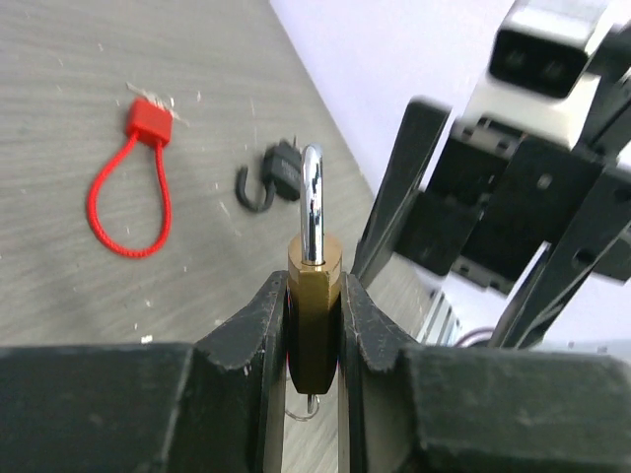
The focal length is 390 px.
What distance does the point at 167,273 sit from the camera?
0.289 m

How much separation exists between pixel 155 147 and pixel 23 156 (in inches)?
3.99

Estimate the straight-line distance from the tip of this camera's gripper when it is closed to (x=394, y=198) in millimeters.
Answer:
83

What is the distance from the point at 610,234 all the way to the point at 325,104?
585mm

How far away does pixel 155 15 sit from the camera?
413 millimetres

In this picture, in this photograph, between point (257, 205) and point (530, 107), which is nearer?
point (530, 107)

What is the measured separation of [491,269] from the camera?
239 mm

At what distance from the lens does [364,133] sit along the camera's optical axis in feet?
2.410

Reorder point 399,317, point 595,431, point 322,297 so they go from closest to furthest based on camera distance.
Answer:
point 595,431 → point 322,297 → point 399,317

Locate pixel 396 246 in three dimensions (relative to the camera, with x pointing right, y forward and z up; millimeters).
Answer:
(52, 251, -6)

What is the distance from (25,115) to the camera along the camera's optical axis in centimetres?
25.5

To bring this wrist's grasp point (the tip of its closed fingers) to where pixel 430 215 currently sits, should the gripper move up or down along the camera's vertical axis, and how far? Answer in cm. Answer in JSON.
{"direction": "up", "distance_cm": 3.1}

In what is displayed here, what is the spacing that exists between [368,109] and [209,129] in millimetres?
400

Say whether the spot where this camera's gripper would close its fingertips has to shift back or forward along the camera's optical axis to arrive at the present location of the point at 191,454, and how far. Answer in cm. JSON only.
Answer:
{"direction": "back", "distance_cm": 10.4}

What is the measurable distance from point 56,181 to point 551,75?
0.967 feet

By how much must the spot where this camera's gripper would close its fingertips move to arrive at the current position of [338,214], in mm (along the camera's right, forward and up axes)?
(35, 401, 51)

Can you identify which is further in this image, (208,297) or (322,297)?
(208,297)

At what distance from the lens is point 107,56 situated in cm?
33.4

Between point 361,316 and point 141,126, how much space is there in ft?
0.920

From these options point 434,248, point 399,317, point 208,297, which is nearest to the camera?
point 434,248

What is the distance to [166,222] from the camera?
0.303 m

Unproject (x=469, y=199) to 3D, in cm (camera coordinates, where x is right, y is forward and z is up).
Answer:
(9.2, 23.2, 2.3)

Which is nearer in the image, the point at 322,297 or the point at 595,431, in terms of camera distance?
the point at 595,431

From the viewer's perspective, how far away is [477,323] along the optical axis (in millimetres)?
745

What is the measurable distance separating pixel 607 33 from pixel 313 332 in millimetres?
180

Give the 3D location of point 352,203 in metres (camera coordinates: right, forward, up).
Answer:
(0.057, 0.604, 0.054)

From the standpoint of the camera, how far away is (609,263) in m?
0.271
